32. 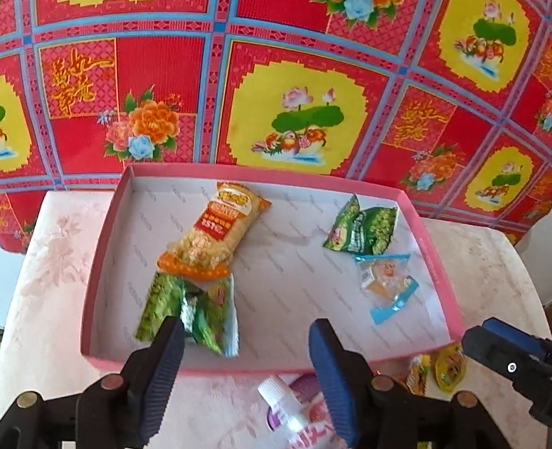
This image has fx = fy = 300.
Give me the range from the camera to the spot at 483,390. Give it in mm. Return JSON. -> {"value_mm": 205}
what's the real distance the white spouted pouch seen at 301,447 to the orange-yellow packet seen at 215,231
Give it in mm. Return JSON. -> {"value_mm": 158}
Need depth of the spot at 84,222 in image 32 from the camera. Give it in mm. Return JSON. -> {"value_mm": 223}
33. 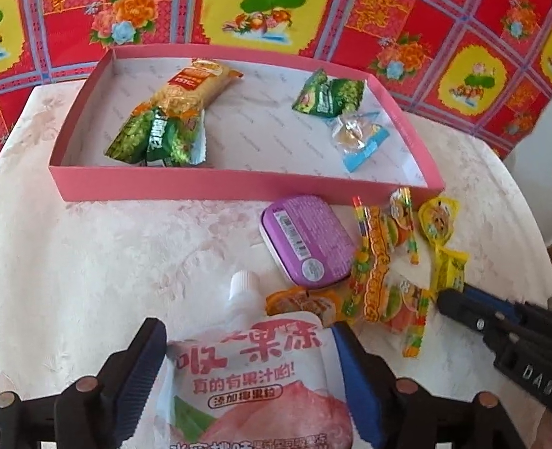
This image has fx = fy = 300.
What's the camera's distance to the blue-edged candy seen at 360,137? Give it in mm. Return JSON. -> {"value_mm": 222}
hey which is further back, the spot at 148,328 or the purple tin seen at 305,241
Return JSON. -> {"value": "purple tin seen at 305,241"}
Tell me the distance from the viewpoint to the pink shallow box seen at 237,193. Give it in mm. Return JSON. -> {"value_mm": 184}
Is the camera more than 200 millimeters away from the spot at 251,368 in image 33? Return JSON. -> {"value": false}
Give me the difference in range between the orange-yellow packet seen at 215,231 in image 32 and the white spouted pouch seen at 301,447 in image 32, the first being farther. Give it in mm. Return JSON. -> {"value_mm": 100}
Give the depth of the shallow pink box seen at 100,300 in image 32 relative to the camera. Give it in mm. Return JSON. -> {"value_mm": 172}
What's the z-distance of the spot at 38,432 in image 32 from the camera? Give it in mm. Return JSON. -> {"value_mm": 42}
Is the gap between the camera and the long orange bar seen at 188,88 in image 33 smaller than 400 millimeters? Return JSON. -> {"value": true}
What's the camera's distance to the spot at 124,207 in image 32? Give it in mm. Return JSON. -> {"value_mm": 230}
